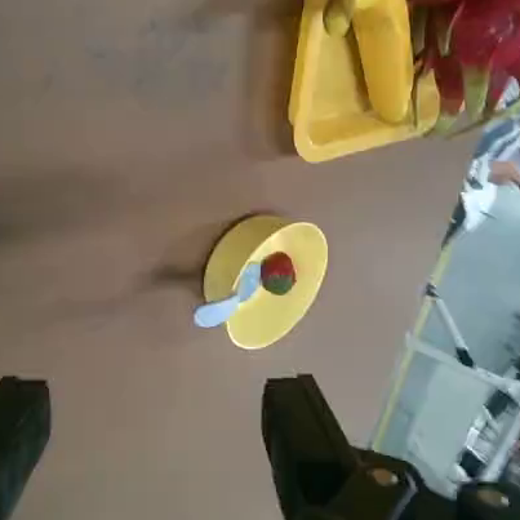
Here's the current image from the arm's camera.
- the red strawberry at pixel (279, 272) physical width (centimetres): 3.2
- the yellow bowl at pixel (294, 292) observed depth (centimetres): 45.8
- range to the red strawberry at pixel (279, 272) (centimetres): 44.3
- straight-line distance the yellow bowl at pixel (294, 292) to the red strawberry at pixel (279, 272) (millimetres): 30
